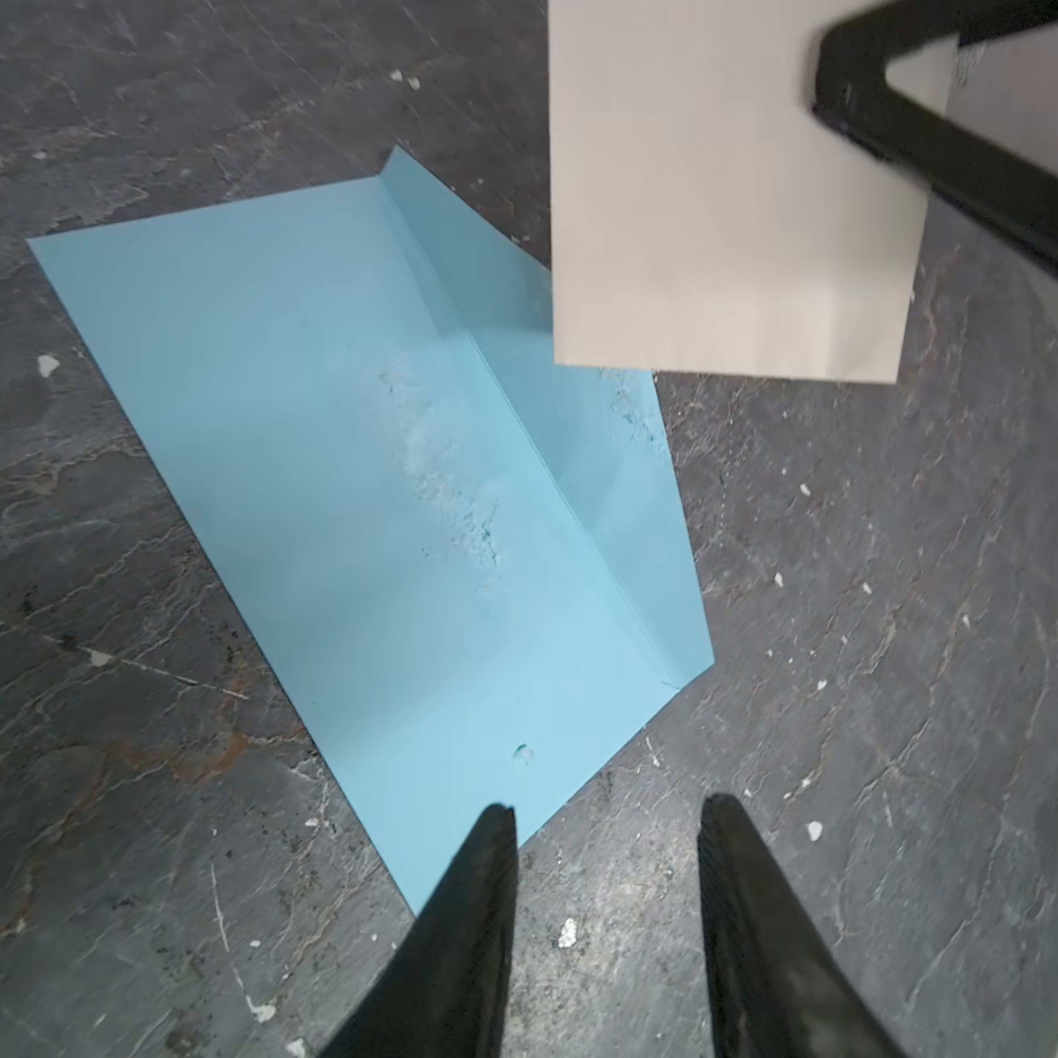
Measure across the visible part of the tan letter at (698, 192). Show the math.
Actual size ≈ 8.8 cm
Edge pixels: (551, 192), (925, 192)
Apparent size = 925 - 551 = 374 px
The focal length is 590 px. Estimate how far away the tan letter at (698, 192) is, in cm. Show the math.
Distance from the camera = focal length × actual size / apparent size = 590 × 8.8 / 374 = 13.9 cm
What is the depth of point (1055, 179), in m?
0.118
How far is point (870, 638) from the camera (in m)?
0.291
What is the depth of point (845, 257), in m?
0.144
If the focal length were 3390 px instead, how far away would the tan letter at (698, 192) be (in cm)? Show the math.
Distance from the camera = focal length × actual size / apparent size = 3390 × 8.8 / 374 = 79.8 cm
